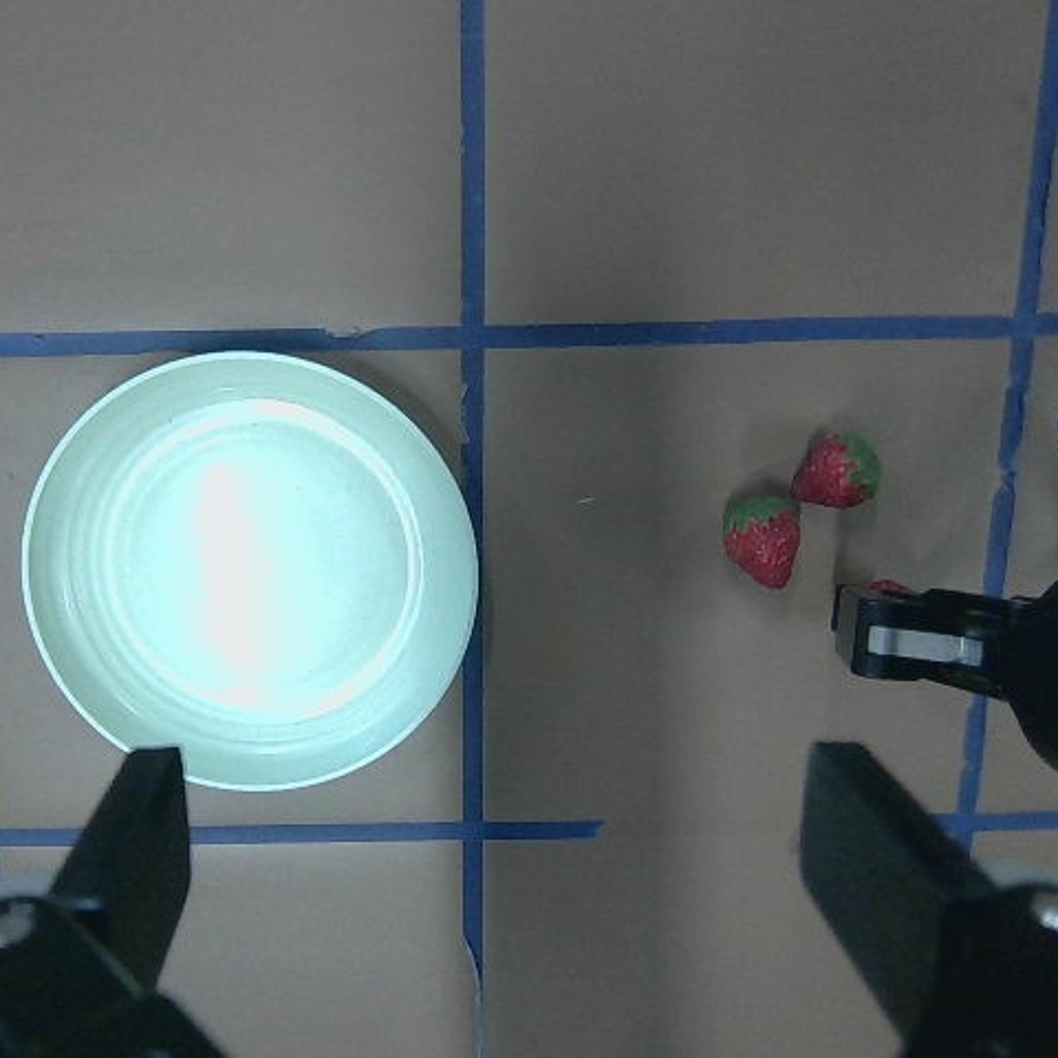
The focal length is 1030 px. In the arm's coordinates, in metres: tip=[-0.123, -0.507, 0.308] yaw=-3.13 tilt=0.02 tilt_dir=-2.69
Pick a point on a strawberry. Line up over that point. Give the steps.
Strawberry: pixel (761, 530)
Spot straight below the gripper: (451, 482)
Error right in the picture ≈ 0.132 m
Error up in the picture ≈ -0.022 m
Picture right, in the arm's axes = (cos(yaw), sin(yaw)) = (cos(-3.13), sin(-3.13)) = (-1.000, -0.012)
Picture up, in the arm's axes = (-sin(yaw), cos(yaw)) = (0.012, -1.000)
Move = error right × picture right + error up × picture up = 0.132 × (-1.000, -0.012) + (-0.022) × (0.012, -1.000) = (-0.132, 0.020) m
Target = tip + move = (-0.123, -0.507) + (-0.132, 0.020) = (-0.255, -0.487) m
Length of the move = √((-0.132)² + 0.020²) = 0.134 m
Lined up already (within 0.02 m)? 0.134 ≥ 0.02, so no
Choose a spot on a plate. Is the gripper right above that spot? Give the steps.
Plate: pixel (252, 571)
Spot straight below the gripper: (451, 482)
Error right in the picture ≈ -0.090 m
Error up in the picture ≈ -0.042 m
Picture right, in the arm's axes = (cos(yaw), sin(yaw)) = (cos(-3.13), sin(-3.13)) = (-1.000, -0.012)
Picture up, in the arm's axes = (-sin(yaw), cos(yaw)) = (0.012, -1.000)
Move = error right × picture right + error up × picture up = -0.090 × (-1.000, -0.012) + (-0.042) × (0.012, -1.000) = (0.089, 0.043) m
Target = tip + move = (-0.123, -0.507) + (0.089, 0.043) = (-0.034, -0.464) m
Length of the move = √(0.089² + 0.043²) = 0.099 m
Lined up (within 0.02 m)? 0.099 ≥ 0.02, so no
